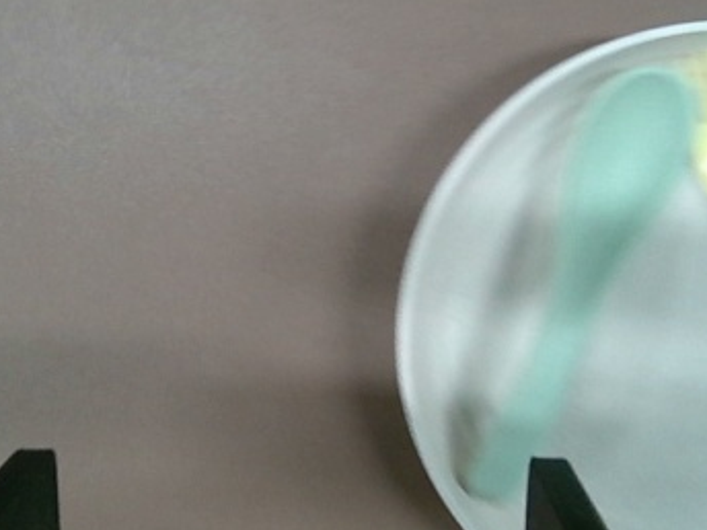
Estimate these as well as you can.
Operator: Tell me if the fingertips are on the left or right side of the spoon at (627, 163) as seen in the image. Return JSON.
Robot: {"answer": "left"}
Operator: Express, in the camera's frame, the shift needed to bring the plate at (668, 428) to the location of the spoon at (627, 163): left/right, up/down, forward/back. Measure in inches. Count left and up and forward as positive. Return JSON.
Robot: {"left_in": 1, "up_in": 4, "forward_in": -1}
